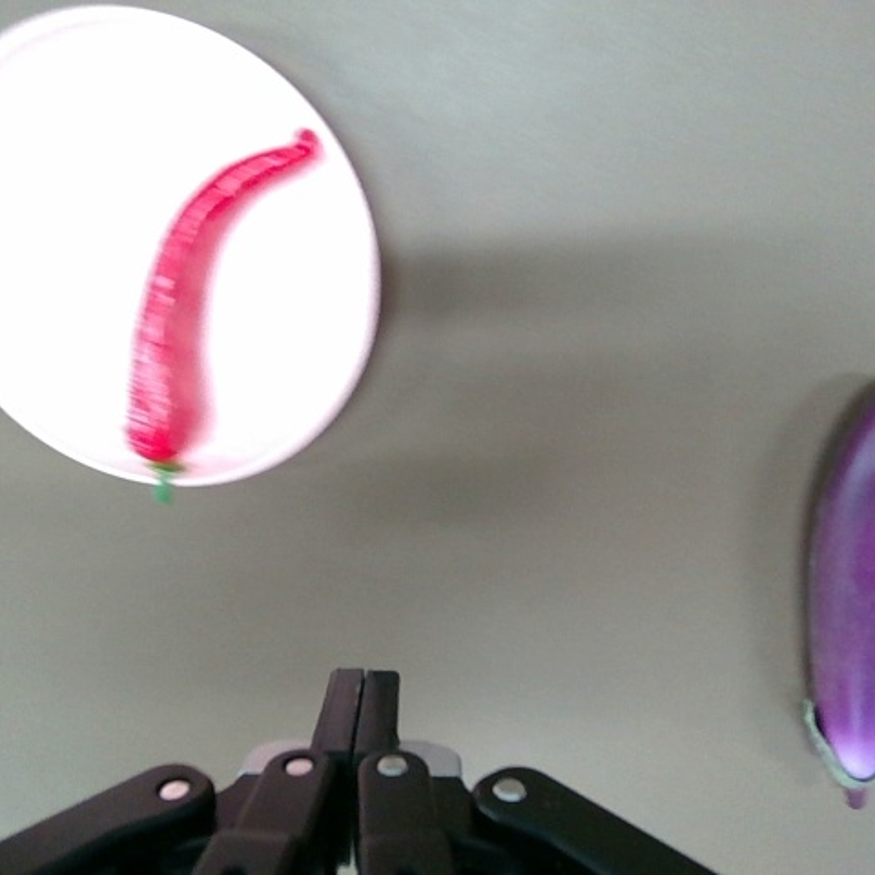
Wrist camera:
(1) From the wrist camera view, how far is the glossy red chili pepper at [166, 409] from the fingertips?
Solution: It measures 19.2 cm.
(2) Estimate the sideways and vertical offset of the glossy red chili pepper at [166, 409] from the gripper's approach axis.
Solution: Shift 9.7 cm left and 6.5 cm up.
